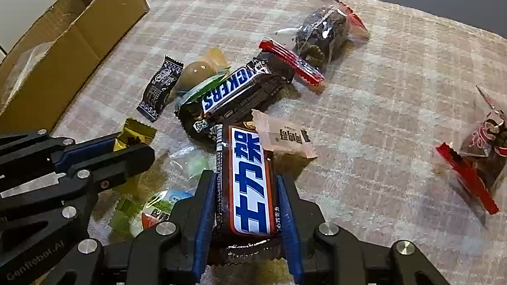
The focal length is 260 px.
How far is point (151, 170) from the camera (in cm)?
17.0
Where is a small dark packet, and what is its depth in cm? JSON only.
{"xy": [156, 93], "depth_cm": 19.4}
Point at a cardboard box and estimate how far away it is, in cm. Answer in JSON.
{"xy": [85, 23], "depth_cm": 22.4}
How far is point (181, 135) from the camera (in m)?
0.181
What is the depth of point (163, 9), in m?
0.292
